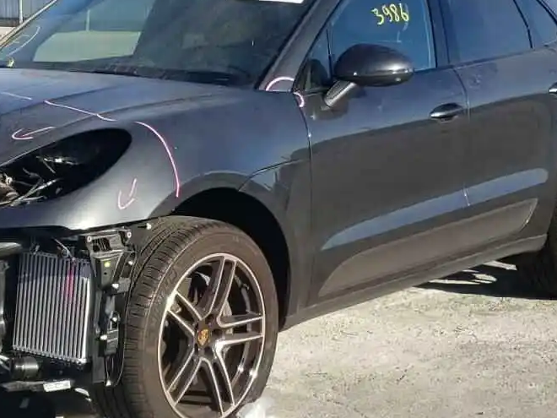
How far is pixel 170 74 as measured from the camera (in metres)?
5.39

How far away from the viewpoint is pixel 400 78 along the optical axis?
5.40 metres

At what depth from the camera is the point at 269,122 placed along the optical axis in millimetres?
5105

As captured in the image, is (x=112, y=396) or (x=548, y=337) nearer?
(x=112, y=396)

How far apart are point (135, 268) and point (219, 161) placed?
530 mm

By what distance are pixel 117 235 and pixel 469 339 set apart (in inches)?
94.2

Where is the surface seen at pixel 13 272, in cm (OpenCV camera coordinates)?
(-87, 21, 451)

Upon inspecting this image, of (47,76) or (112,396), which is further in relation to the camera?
(47,76)

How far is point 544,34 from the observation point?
689cm

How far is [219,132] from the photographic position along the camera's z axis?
4.91 meters

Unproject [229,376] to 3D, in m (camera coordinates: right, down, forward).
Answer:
(-0.18, 0.60, 4.97)

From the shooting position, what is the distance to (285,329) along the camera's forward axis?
5.56 metres

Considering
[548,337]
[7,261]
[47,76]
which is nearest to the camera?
[7,261]

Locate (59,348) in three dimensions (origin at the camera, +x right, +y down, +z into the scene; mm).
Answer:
(-702, 447, 4433)

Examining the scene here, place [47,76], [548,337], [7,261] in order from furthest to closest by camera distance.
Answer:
1. [548,337]
2. [47,76]
3. [7,261]

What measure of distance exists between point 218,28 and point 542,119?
1785 millimetres

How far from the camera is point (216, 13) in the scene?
222 inches

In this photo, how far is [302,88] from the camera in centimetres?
533

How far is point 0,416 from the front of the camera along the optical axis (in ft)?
16.1

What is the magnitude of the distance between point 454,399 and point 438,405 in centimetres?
11

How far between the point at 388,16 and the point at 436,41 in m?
0.34

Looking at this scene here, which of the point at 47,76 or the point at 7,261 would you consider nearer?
the point at 7,261

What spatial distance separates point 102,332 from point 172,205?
495 mm
